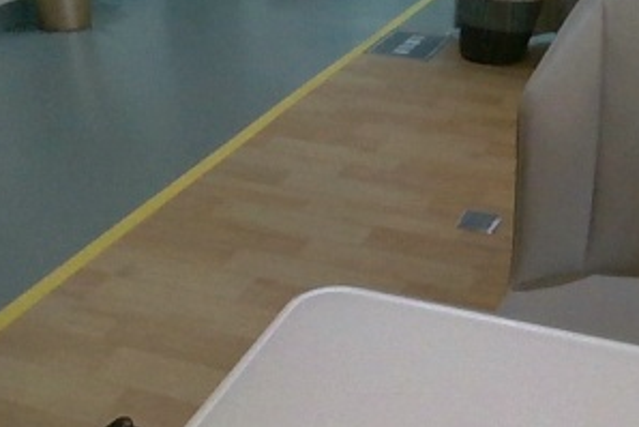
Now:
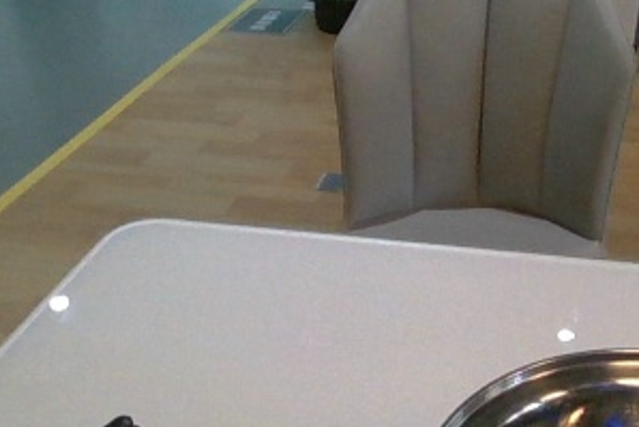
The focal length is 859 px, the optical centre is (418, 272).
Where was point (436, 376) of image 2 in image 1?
out of view
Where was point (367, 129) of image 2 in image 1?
[547, 186]
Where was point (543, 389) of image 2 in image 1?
out of view
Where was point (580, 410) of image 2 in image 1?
out of view
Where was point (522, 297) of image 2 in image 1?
out of view
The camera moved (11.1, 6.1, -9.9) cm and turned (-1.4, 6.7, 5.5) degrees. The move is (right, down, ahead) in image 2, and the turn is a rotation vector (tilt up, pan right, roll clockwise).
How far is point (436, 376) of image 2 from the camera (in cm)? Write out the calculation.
In image 1: out of view, so can't triangulate
Depth by eye ≈ 68.5 cm
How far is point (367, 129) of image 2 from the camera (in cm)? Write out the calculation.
In image 1: (547, 186)
Lens distortion: small
With the camera's turn undone = (547, 186) rotated by (1.4, -6.7, -5.5) degrees = (436, 159)
Shift in x = 436 − 367 = 69 px
Pixels from centre = 436 − 418 = 18 px
Depth = (focal length × move right − pixels from centre × move ahead) ÷ shift = (859 × 11.1 − 18 × (-9.9)) ÷ 69 = (9534.9 − (-178.2)) ÷ 69 = 9713.1 ÷ 69 = 140.8 cm
